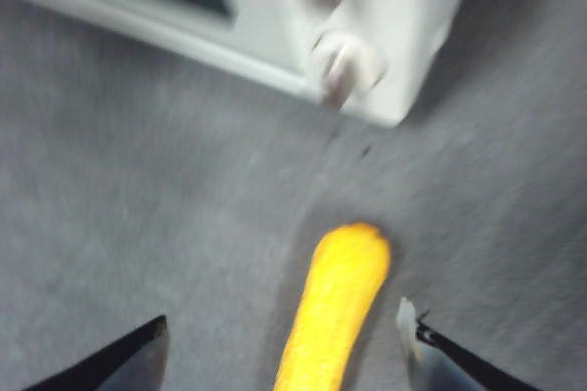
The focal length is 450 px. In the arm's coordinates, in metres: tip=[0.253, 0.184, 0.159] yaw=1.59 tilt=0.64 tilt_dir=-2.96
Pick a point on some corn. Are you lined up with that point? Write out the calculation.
Corn: at (351, 259)
Where the gripper would land if it went straight down: (314, 345)
Error right in the picture ~ 0.023 m
Error up in the picture ~ 0.049 m
Picture right, in the arm's axes = (cos(yaw), sin(yaw)) = (cos(1.59), sin(1.59)) = (-0.019, 1.000)
Picture up, in the arm's axes = (-sin(yaw), cos(yaw)) = (-1.000, -0.019)
Move = error right * picture right + error up * picture up = 0.023 * (-0.019, 1.000) + 0.049 * (-1.000, -0.019) = (-0.049, 0.022) m
New position = tip + move = (0.253, 0.184) + (-0.049, 0.022) = (0.204, 0.206) m
Distance to move = sqrt((-0.049)**2 + 0.022**2) = 0.054 m
Lined up (within 0.02 m)? 0.054 >= 0.02, so no
